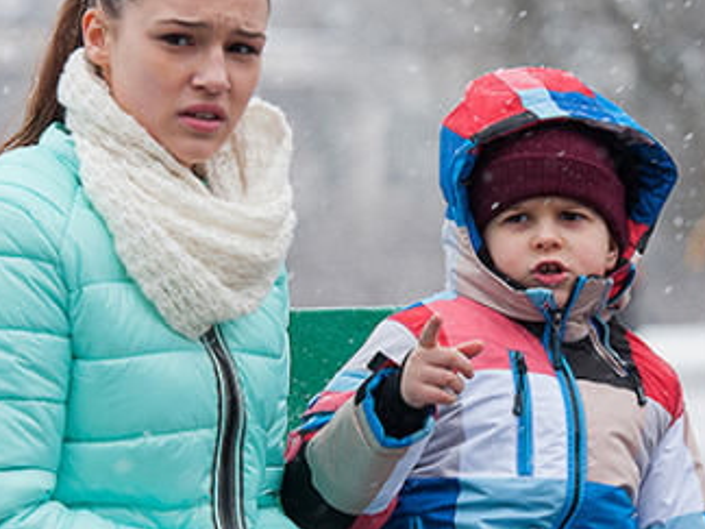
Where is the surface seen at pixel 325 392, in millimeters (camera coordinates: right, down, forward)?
(-41, 194, 4843)

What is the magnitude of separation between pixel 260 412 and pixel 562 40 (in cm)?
1760

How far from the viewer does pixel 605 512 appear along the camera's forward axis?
4.72 metres

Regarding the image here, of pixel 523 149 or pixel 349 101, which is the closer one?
pixel 523 149

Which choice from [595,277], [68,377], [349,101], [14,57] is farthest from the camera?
[349,101]

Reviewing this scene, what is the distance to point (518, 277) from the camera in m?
4.98

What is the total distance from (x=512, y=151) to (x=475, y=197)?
0.39 feet

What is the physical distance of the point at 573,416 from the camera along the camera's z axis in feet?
15.5

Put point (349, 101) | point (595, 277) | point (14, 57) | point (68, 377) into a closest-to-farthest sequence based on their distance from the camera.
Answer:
point (68, 377) → point (595, 277) → point (14, 57) → point (349, 101)

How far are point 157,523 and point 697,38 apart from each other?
20.7 meters

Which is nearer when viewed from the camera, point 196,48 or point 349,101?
point 196,48

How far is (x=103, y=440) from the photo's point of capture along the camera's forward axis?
415 cm

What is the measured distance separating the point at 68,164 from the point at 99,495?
51cm

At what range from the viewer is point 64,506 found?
4.08 m

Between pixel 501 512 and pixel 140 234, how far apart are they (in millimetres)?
717

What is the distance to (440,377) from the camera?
4176 mm

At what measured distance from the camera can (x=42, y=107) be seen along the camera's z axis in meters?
4.72

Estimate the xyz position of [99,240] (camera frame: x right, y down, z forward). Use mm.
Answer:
(-336, -32, 4261)

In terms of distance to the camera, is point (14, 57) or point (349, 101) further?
point (349, 101)

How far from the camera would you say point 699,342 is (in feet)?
127

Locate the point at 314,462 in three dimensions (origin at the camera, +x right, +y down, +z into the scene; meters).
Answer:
(-0.06, 0.29, 4.61)

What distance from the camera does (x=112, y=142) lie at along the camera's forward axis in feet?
14.3

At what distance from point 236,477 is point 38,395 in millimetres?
479
